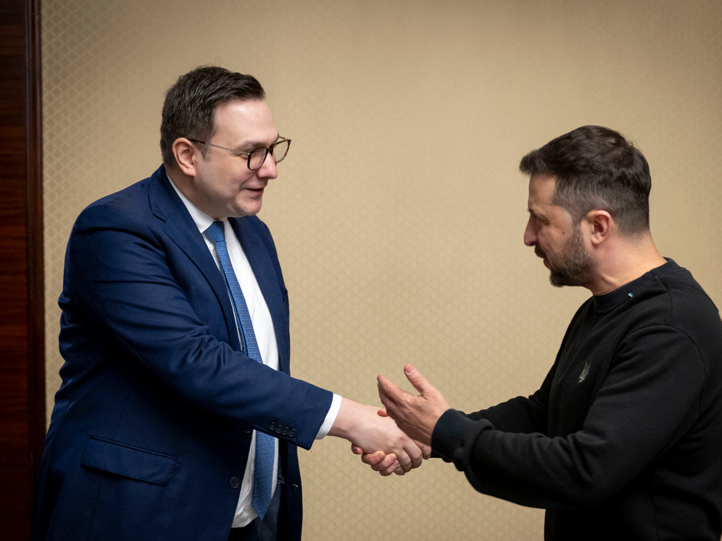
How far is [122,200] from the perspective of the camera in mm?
1504

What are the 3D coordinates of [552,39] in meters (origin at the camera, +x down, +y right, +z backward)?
(-1.04, 0.86, -2.88)

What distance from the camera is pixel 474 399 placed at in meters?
2.96

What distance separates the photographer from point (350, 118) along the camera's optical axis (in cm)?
280

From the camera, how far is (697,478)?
1.24 meters

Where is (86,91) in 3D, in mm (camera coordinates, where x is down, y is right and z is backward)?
(-748, -1149, -2679)

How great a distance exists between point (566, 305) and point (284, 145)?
4.83ft

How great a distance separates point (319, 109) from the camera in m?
2.78

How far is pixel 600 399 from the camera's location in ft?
3.97

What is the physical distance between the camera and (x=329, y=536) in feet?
9.52

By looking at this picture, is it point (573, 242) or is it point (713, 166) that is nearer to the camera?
point (573, 242)

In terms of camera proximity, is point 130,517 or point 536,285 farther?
point 536,285

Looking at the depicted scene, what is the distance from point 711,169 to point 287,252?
200cm

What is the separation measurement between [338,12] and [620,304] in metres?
1.97

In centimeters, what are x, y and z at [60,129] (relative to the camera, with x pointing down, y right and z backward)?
(-59, -126, -268)

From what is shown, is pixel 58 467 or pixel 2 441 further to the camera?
pixel 2 441

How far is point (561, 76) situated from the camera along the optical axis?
289 cm

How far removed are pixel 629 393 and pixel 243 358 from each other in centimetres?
82

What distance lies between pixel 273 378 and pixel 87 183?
166 centimetres

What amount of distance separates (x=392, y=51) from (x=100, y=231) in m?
1.77

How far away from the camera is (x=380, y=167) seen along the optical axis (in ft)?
9.28
